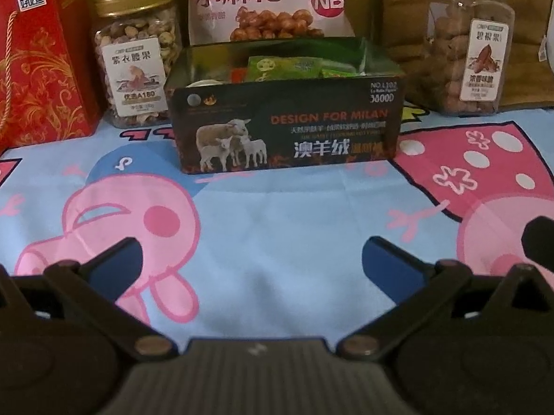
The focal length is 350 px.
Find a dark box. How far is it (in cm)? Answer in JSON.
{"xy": [320, 121], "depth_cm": 28.4}
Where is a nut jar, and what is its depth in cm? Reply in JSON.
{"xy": [136, 34], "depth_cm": 33.2}
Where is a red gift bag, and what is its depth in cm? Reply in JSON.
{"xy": [13, 63], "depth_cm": 30.8}
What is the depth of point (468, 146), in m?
0.317
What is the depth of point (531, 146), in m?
0.308
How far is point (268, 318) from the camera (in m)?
0.196
